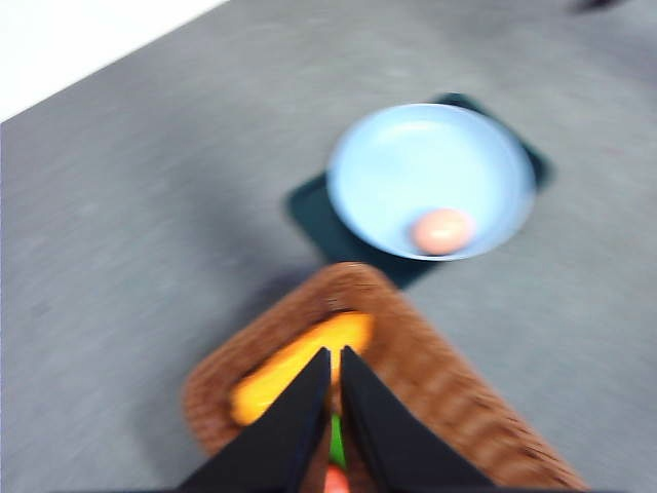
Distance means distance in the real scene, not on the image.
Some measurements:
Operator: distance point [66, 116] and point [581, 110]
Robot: approx 66.0 cm
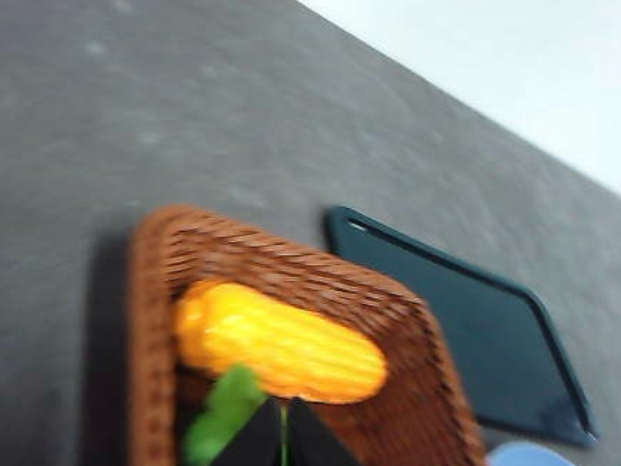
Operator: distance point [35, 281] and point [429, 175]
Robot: approx 47.2 cm
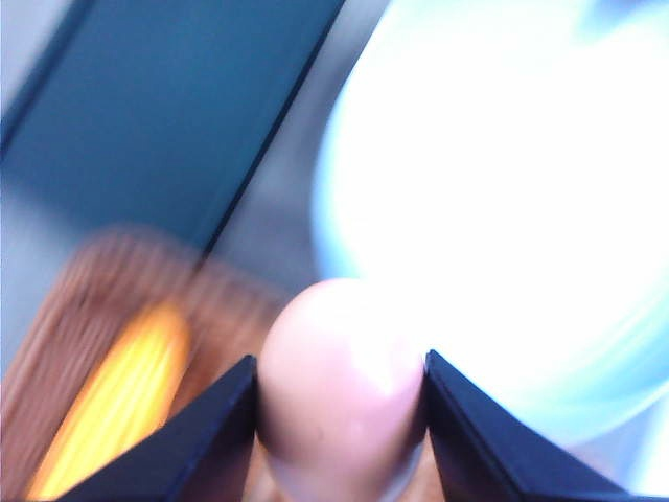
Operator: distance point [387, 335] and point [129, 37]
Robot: approx 31.2 cm
